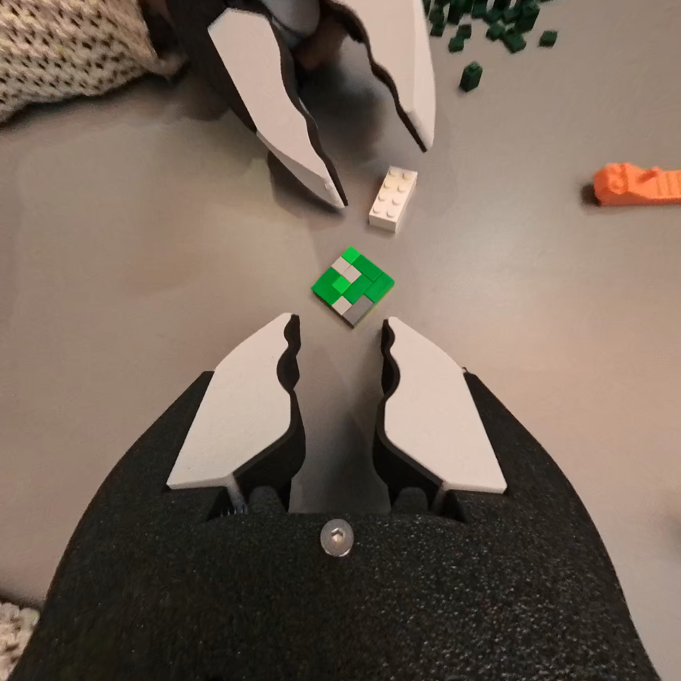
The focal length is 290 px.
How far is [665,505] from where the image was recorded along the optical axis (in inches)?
4.66

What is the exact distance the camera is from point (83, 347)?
0.571ft

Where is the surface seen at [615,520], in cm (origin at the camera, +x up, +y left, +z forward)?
(-7.5, -11.5, 12.0)

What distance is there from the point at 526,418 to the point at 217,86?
0.213 metres

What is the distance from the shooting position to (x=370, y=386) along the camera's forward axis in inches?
5.73

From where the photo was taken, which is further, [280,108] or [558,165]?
[558,165]

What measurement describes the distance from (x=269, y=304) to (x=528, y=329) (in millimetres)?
136

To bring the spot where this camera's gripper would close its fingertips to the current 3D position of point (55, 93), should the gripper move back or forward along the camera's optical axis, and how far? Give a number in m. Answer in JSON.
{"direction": "forward", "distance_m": 0.068}

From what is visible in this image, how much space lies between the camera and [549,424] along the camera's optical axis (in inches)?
5.15

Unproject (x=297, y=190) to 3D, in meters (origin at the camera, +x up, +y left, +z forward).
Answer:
(0.092, 0.027, 0.176)

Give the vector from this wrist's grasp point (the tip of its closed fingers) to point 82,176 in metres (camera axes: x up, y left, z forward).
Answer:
(0.107, 0.185, 0.060)

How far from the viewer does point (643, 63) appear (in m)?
0.161

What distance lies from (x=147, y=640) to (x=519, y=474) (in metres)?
0.071

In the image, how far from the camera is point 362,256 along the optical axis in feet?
0.507

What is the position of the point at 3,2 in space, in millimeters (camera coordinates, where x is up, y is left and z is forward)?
(202, 202, 171)

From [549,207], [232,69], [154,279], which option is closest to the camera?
[232,69]

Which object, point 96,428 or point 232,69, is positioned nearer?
point 232,69

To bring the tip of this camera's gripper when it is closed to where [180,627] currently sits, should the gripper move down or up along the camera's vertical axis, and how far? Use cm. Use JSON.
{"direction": "down", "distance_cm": 5.0}

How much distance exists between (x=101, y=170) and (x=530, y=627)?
0.301 m

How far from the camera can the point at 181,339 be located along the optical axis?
0.544 feet

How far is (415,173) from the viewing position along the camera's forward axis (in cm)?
15.6

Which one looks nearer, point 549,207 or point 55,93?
point 549,207

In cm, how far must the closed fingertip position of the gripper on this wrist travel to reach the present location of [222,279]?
8.0

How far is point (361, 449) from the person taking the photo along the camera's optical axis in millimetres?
140

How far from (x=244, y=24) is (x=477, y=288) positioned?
0.521 ft

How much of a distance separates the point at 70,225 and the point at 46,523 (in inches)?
7.26

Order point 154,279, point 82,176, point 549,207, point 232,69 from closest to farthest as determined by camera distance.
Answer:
point 232,69 < point 549,207 < point 154,279 < point 82,176
